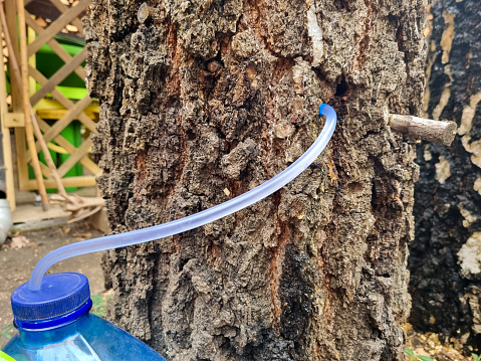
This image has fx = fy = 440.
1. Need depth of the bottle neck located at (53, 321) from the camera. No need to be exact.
I'd estimate 0.27 m.
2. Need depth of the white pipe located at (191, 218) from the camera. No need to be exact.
I'd estimate 0.29 m.
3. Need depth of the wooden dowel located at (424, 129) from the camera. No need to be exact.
I'd estimate 0.34 m.
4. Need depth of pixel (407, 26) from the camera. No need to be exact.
I'd estimate 0.36 m.
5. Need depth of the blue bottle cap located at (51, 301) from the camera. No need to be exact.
I'd estimate 0.27 m.
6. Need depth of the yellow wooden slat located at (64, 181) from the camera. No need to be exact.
I'd estimate 1.35 m.
